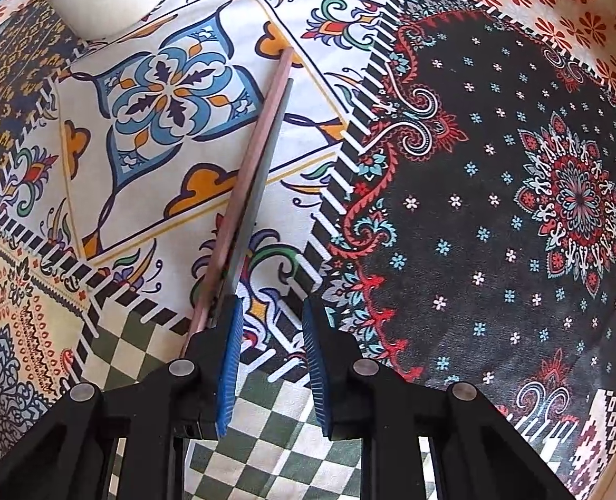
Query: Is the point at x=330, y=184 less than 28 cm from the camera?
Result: Yes
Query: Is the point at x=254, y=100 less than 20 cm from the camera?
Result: Yes
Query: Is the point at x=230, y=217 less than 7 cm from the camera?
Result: No
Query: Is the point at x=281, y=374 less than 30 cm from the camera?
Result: Yes
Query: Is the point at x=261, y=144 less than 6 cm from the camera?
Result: No
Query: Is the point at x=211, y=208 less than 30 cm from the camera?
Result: Yes
